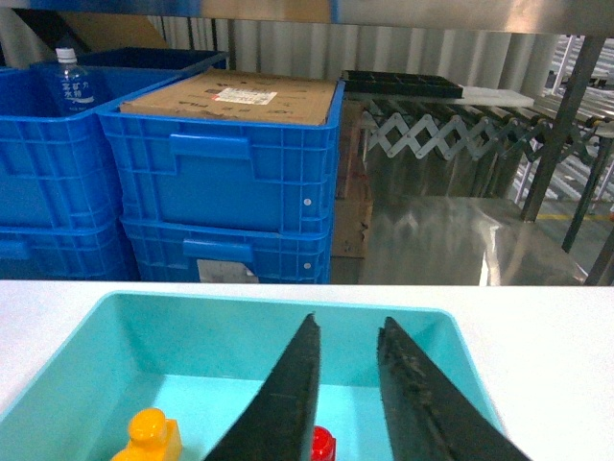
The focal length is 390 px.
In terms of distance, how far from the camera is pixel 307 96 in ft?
2.241

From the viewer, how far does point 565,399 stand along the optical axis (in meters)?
0.392

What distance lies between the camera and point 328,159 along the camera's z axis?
1.706ft

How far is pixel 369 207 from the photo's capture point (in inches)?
38.77

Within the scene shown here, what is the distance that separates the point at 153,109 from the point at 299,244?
0.275m

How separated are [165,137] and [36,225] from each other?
229 millimetres

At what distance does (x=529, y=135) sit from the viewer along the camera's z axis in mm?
1398

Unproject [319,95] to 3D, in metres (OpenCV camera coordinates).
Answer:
(0.013, -0.264, 0.695)

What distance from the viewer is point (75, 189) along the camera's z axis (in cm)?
51.0

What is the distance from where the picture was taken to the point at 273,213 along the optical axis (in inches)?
21.38

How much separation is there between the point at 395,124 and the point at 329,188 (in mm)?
899

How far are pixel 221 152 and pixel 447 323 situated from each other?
0.334 metres

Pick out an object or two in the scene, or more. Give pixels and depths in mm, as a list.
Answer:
- yellow block [150, 438]: 272 mm
- red block [322, 443]: 261 mm
- teal box [87, 336]: 314 mm

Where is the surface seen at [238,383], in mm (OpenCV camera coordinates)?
(-74, 142, 381)

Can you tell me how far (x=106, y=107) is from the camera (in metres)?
0.524

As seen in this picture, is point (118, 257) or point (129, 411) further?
point (118, 257)

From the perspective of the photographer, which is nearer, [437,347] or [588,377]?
[437,347]
